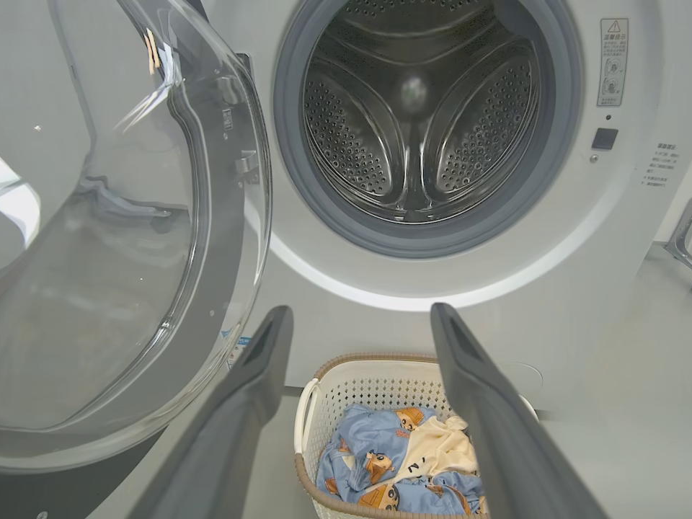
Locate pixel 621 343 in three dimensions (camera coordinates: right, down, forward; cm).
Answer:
(57.0, 17.4, 70.9)

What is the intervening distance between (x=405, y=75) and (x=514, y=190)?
0.313m

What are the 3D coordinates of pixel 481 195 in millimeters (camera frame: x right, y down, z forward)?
(163, -77, 420)

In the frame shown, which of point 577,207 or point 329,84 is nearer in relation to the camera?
point 577,207

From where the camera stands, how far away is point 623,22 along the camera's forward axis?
0.959 feet

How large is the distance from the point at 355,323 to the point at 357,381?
0.084 m

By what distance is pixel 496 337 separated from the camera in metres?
0.473

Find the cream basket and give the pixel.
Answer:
(369, 382)

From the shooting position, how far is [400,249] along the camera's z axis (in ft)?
1.451

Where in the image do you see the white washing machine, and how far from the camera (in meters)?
(621,238), 0.380 meters

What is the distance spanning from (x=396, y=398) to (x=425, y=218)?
26.7 centimetres

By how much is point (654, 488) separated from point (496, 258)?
1.340 feet

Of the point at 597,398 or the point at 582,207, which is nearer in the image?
the point at 582,207

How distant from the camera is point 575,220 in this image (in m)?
0.389

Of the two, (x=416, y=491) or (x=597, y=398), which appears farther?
(x=597, y=398)

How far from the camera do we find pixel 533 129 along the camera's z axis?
0.366 meters

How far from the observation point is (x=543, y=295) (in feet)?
1.410

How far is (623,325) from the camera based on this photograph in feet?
2.469

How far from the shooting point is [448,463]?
0.432 m
